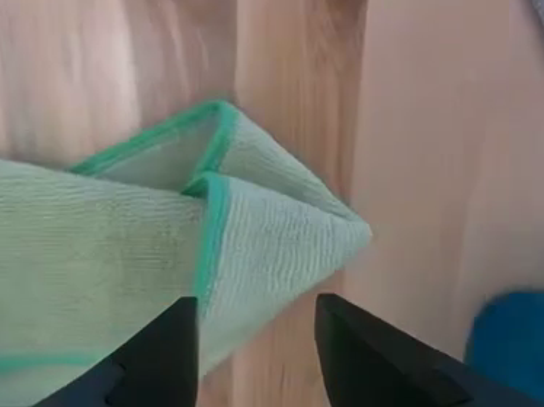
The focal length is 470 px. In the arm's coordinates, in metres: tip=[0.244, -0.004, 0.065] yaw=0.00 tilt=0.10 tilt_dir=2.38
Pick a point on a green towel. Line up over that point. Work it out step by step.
Green towel: at (221, 230)
Spot straight below the gripper: (253, 257)
Error right in the picture ~ -0.010 m
Error up in the picture ~ 0.009 m
Picture right, in the arm's axes = (cos(yaw), sin(yaw)) = (cos(0.00), sin(0.00)) = (1.000, 0.000)
Picture up, in the arm's axes = (-sin(yaw), cos(yaw)) = (0.000, 1.000)
Move = error right * picture right + error up * picture up = -0.010 * (1.000, 0.000) + 0.009 * (0.000, 1.000) = (-0.010, 0.009) m
New position = tip + move = (0.244, -0.004) + (-0.010, 0.009) = (0.234, 0.005) m
Length of the move = sqrt((-0.010)**2 + 0.009**2) = 0.013 m
Lined up to begin with (within 0.02 m)? 0.013 < 0.02, so yes
